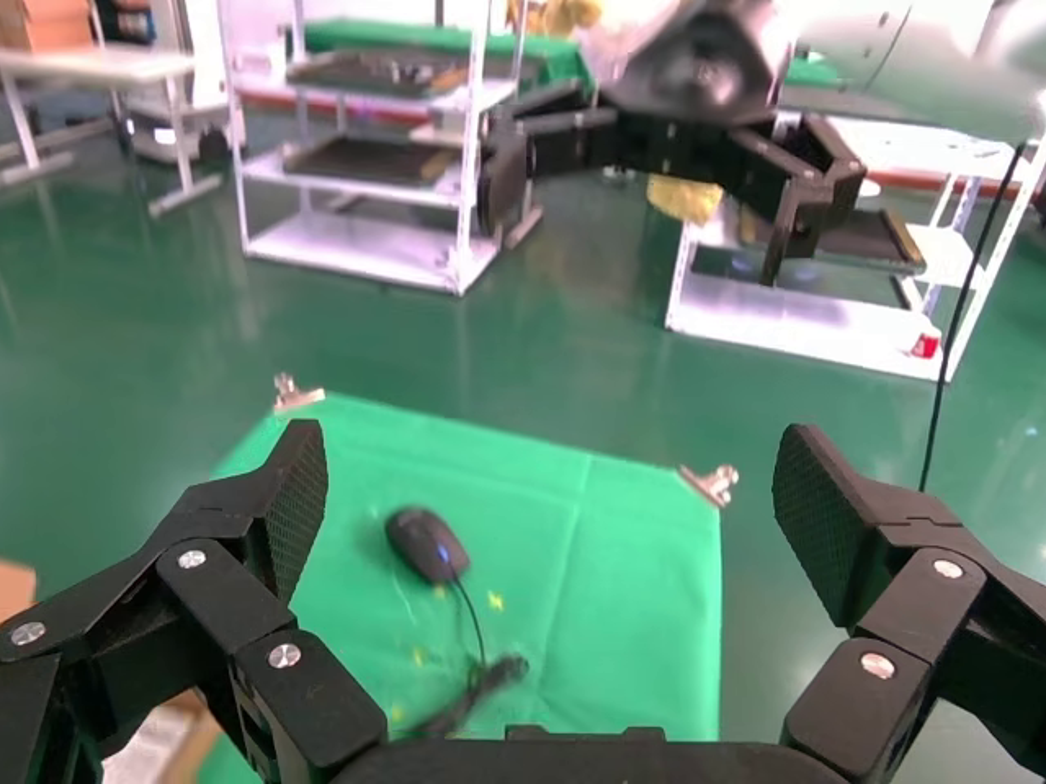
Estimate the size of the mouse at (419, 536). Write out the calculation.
Real size ≈ 9.4 cm
Opposite edges: (396, 512), (459, 576)
Size in pixels = √((459 − 396)² + (576 − 512)²) = 90 px
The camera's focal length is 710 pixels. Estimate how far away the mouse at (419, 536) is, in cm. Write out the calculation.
Depth = focal length × real size / size in pixels = 710 × 9.4 / 90 = 74.2 cm
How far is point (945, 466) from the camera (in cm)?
212.1
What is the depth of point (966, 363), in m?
2.64
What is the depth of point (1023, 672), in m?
0.10
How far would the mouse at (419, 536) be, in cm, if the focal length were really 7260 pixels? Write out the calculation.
Depth = focal length × real size / size in pixels = 7260 × 9.4 / 90 = 758.3 cm
